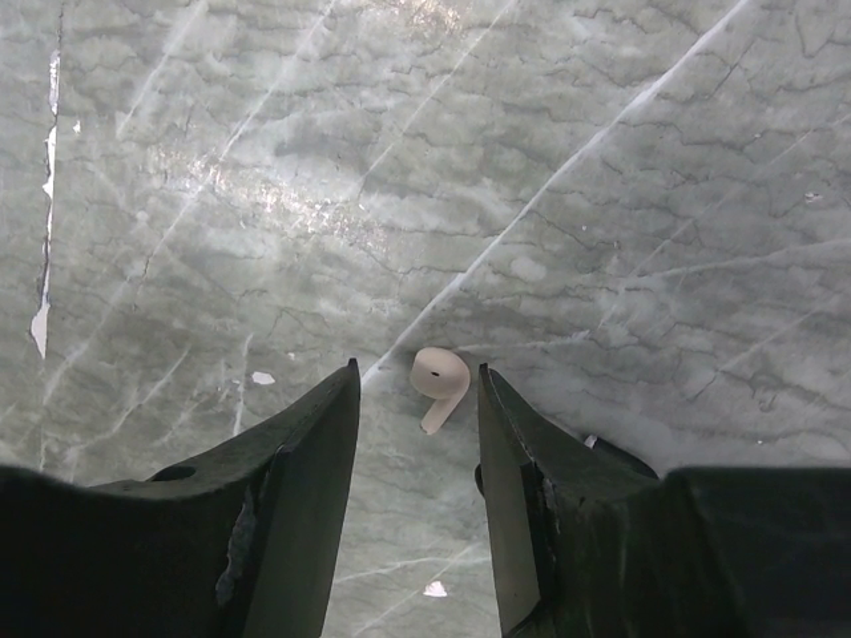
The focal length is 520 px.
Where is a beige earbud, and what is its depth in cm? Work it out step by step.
Position in the image: (439, 372)
Endpoints: (411, 372), (457, 405)
Size in the image = sqrt((457 - 411)^2 + (405 - 372)^2) = 57 px
Physical size: about 1.8 cm
Depth = focal length * physical size / size in the image = 520 * 1.8 / 57 = 16.4 cm
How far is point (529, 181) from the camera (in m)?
0.14
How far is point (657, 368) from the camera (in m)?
0.15
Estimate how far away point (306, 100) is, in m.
0.14
